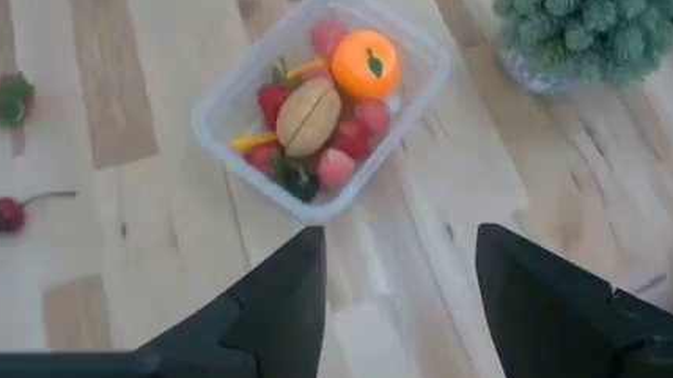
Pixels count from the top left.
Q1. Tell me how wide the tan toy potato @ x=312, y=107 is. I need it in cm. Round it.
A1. 4 centimetres

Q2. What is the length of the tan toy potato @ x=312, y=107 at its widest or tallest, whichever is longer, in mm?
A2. 55 millimetres

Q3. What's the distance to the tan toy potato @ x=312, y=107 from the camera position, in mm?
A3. 349 millimetres

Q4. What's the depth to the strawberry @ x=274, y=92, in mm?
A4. 379 millimetres

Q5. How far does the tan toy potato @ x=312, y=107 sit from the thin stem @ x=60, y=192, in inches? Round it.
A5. 7 inches

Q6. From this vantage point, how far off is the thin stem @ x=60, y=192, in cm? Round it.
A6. 36 centimetres

